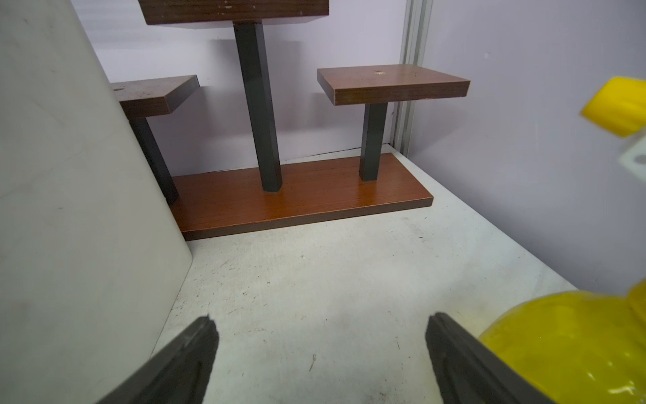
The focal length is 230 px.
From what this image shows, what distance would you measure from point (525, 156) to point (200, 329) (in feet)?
1.201

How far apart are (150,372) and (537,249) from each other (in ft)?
1.259

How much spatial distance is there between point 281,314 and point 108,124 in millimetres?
204

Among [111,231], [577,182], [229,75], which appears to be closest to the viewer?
[111,231]

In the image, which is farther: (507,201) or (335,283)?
(507,201)

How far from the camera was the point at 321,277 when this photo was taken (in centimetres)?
24.9

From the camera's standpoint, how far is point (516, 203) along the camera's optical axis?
294 mm

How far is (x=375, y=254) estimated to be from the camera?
0.274 metres

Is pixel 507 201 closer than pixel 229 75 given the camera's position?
Yes

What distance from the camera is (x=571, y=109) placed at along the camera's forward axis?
22.8 centimetres

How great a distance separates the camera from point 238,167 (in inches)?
17.50

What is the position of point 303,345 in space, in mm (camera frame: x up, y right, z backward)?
(-119, -13, -196)

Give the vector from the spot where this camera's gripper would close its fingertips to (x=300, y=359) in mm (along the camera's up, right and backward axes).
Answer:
(-74, -15, -92)

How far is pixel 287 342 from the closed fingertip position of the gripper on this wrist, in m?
0.126

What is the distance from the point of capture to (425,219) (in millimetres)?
322

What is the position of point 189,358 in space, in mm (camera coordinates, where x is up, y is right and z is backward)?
(-52, -45, -78)

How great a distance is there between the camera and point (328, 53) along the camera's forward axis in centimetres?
38.8

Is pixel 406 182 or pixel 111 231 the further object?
pixel 406 182

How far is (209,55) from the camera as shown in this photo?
347 millimetres

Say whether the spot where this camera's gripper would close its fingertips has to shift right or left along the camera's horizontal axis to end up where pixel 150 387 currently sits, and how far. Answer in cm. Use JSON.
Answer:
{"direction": "left", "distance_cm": 4.7}

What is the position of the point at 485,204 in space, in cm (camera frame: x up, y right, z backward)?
(-0.9, 24.8, -33.6)

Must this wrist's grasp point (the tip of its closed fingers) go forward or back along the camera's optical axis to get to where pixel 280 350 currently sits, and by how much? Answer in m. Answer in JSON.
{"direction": "forward", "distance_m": 0.097}

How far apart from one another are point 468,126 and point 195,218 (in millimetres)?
420

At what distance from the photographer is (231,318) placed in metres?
0.216

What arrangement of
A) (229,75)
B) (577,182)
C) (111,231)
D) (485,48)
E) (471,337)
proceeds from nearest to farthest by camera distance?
(471,337)
(111,231)
(577,182)
(485,48)
(229,75)

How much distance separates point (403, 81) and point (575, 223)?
232 mm

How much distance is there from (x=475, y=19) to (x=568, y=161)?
0.210m
